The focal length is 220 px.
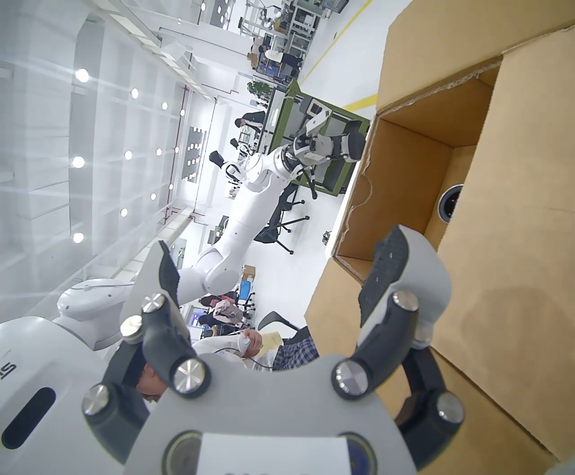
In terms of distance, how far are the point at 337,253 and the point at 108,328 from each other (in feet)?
1.52

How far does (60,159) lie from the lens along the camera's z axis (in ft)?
10.94

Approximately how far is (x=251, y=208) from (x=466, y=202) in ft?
1.43

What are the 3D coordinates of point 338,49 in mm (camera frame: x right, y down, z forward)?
(861, -2479, 2829)

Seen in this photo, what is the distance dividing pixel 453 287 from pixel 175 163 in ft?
22.61

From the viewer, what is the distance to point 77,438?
213 mm

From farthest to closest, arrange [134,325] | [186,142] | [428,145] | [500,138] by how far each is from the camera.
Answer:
1. [186,142]
2. [428,145]
3. [500,138]
4. [134,325]

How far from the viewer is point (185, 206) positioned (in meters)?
6.23

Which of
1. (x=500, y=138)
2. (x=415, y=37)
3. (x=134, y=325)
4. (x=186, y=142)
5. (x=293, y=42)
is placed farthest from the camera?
(x=186, y=142)

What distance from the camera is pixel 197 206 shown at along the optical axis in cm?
617.7

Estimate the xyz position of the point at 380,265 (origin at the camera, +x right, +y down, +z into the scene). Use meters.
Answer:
(0.045, 0.017, 0.092)

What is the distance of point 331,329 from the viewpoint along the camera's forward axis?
11.35 inches

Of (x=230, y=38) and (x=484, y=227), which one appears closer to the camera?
(x=484, y=227)

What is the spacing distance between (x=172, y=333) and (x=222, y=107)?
677.1cm

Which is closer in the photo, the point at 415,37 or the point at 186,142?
the point at 415,37

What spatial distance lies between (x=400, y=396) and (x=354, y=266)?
0.542ft

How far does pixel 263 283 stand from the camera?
4087 millimetres

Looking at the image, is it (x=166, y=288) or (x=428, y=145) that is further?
(x=428, y=145)

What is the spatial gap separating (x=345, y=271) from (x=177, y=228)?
633.5 cm

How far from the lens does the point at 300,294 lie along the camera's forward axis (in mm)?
2386

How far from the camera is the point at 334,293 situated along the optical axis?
31.0 centimetres

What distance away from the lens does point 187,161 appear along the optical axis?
6068 mm

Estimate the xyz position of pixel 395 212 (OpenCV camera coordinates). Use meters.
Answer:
(0.199, -0.026, 0.352)
